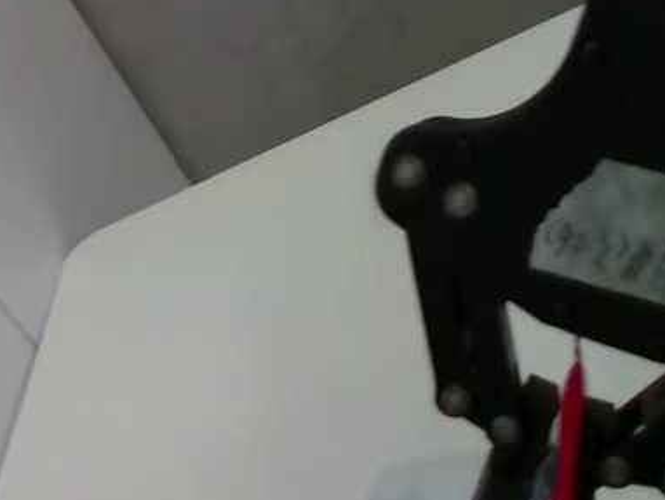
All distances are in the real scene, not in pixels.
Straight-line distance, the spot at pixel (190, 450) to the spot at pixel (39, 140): 12.5 in.
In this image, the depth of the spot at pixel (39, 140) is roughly 28.5 in.
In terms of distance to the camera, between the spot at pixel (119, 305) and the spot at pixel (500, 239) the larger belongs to the spot at pixel (119, 305).
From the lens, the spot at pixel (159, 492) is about 19.0 in away.
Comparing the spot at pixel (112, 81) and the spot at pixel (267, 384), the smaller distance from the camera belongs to the spot at pixel (267, 384).
